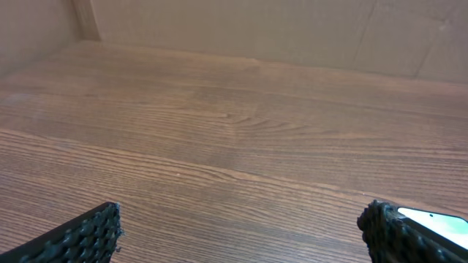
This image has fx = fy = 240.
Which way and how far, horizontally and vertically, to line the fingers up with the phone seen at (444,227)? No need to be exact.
right by 22 cm, down by 13 cm
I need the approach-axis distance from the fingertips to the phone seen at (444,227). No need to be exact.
11 cm
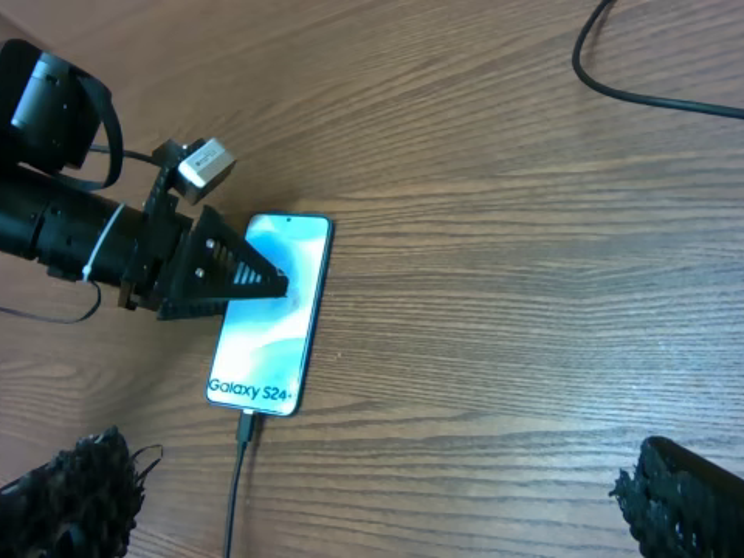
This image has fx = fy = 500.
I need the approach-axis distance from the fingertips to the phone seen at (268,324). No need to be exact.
27 cm
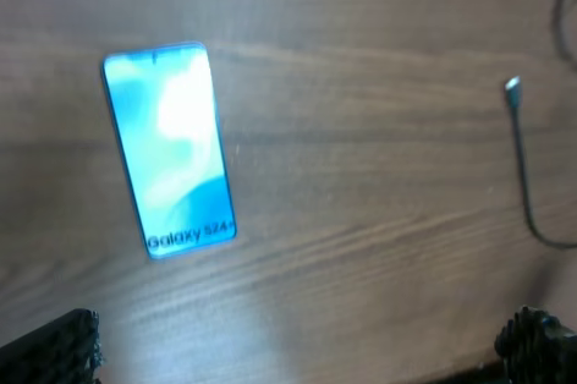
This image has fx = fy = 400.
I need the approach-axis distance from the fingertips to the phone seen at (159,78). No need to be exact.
23 cm
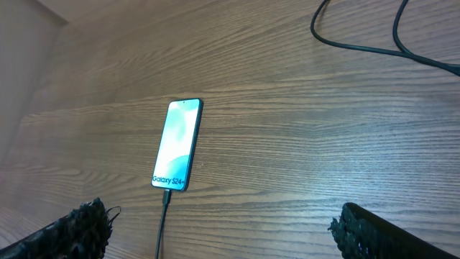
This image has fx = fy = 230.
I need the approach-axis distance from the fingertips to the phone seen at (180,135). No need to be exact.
29 cm
